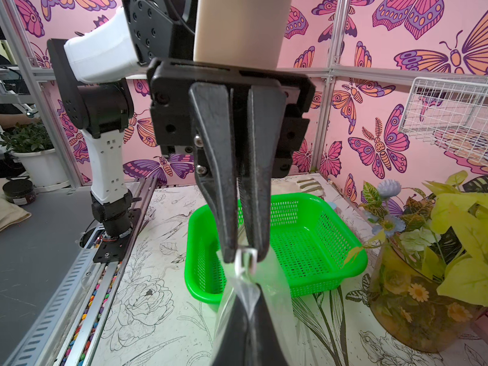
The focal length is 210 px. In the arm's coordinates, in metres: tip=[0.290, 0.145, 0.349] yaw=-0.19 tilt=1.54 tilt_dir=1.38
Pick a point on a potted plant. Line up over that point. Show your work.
Potted plant: pixel (453, 277)
Spot straight below the gripper: (249, 297)
Error right in the image ≈ 0.231 m
Error up in the image ≈ 0.095 m
Image right, in the arm's axes = (cos(yaw), sin(yaw)) = (cos(-0.19), sin(-0.19)) = (0.982, -0.189)
Image up, in the arm's axes = (-sin(yaw), cos(yaw)) = (0.189, 0.982)
Move = error right · image right + error up · image up = 0.231 · (0.982, -0.189) + 0.095 · (0.189, 0.982) = (0.245, 0.050) m
Goal = tip + move = (0.290, 0.145) + (0.245, 0.050) = (0.535, 0.195) m
Length of the move = √(0.245² + 0.050²) = 0.250 m
Lined up before moving (within 0.02 m)? 0.250 ≥ 0.02, so no
